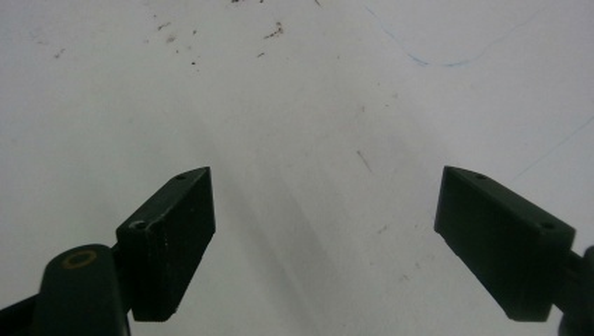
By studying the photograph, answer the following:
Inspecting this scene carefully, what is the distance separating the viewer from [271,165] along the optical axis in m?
0.17

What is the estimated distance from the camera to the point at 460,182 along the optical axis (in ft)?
0.29

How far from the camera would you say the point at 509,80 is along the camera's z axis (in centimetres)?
18.5

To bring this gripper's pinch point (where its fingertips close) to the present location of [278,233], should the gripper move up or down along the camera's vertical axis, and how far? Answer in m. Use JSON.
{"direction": "down", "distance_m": 0.029}

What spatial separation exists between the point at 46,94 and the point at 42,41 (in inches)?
1.41

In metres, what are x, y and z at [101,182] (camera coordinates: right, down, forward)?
(-0.109, 0.008, 0.170)

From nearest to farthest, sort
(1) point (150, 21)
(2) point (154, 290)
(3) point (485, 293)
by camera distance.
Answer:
(2) point (154, 290), (3) point (485, 293), (1) point (150, 21)

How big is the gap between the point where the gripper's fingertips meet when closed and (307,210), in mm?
59

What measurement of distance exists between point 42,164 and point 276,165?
0.435 feet

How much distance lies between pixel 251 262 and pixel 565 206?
0.584ft

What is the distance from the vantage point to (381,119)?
17.9cm

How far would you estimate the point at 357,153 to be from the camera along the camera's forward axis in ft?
0.57

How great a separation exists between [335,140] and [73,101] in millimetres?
156

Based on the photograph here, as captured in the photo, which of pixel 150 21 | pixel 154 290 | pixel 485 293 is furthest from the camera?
pixel 150 21

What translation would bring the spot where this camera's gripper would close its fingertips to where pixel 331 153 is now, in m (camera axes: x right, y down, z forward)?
(0.011, -0.015, 0.063)

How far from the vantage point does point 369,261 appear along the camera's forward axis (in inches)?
6.45

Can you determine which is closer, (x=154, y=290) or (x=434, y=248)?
(x=154, y=290)

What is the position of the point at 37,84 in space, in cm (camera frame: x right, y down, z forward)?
(-15.5, -5.0, 18.0)

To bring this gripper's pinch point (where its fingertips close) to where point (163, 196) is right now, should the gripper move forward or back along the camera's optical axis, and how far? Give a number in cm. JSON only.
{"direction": "back", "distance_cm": 3.3}

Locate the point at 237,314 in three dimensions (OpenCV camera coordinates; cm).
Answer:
(-3.1, 7.6, 15.8)

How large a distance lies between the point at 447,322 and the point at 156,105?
7.92 inches

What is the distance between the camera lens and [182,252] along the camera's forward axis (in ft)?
0.25

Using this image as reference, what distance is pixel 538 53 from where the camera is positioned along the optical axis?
18.8 centimetres

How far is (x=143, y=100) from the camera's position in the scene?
7.06 inches

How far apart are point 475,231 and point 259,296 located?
114 millimetres

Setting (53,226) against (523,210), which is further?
(53,226)
